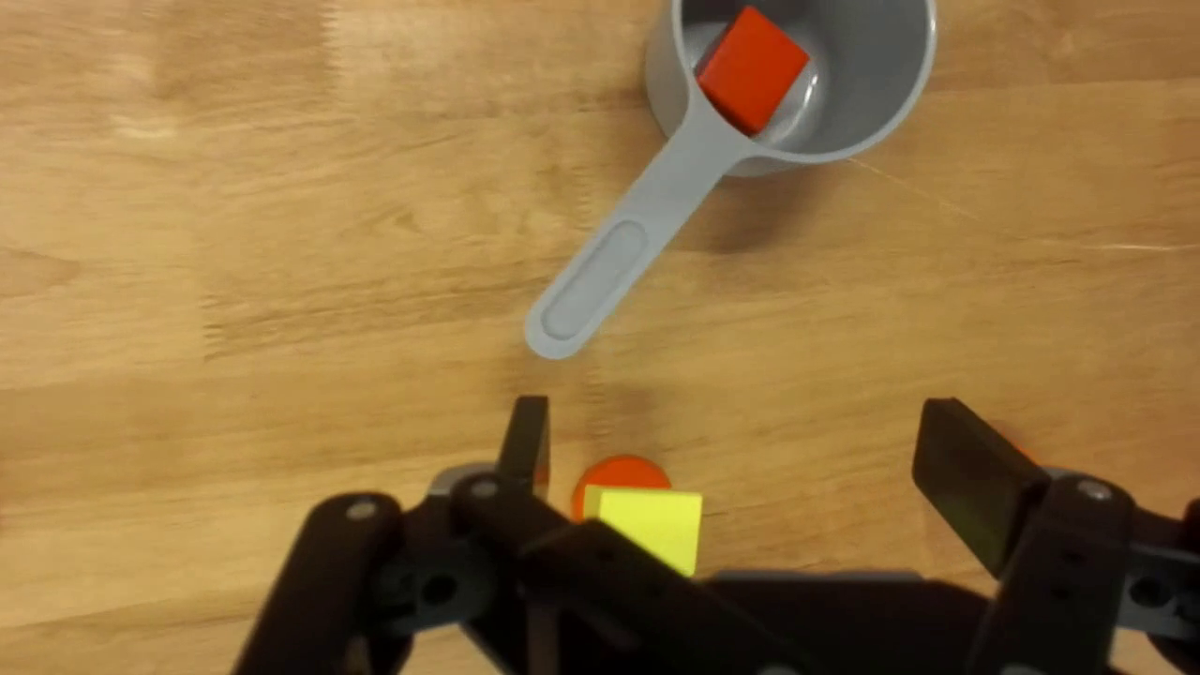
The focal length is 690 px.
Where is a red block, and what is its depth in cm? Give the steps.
Pixel: (753, 69)
Edges: (715, 46), (784, 98)
Size in the image = √((784 − 715)² + (98 − 46)²) = 86 px
True size ≈ 2.8 cm
Distance = focal length × true size ÷ size in the image = 690 × 2.8 ÷ 86 = 22.5 cm
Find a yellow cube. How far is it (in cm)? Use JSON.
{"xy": [652, 525], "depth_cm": 22.2}
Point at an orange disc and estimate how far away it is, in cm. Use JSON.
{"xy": [627, 469], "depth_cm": 25.1}
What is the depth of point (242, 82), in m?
0.229
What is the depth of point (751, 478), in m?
0.271
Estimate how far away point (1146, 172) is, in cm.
30.3
